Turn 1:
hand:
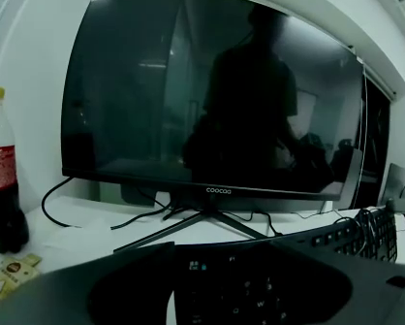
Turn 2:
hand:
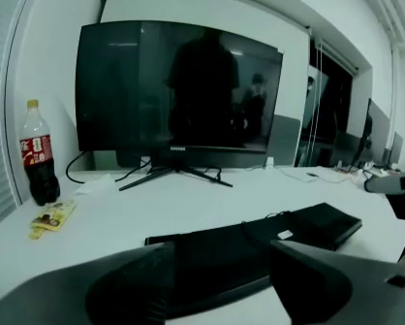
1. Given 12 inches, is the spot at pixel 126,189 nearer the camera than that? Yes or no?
No.
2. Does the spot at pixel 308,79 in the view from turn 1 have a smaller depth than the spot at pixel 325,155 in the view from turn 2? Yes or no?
Yes.
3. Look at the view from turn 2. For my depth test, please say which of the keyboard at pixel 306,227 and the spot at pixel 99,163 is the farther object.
The spot at pixel 99,163.
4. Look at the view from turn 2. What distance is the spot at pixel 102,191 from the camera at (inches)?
14.8 inches.
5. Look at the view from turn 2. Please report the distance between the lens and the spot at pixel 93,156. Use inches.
26.0 inches.
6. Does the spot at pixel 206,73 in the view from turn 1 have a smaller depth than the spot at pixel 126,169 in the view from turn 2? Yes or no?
Yes.
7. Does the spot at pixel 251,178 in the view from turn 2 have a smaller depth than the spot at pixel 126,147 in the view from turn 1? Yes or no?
No.
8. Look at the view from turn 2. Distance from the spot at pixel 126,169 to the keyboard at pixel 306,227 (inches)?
23.1 inches.
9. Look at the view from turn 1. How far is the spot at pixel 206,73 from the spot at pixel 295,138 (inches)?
7.3 inches.
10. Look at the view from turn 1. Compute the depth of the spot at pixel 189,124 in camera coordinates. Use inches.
8.9 inches.
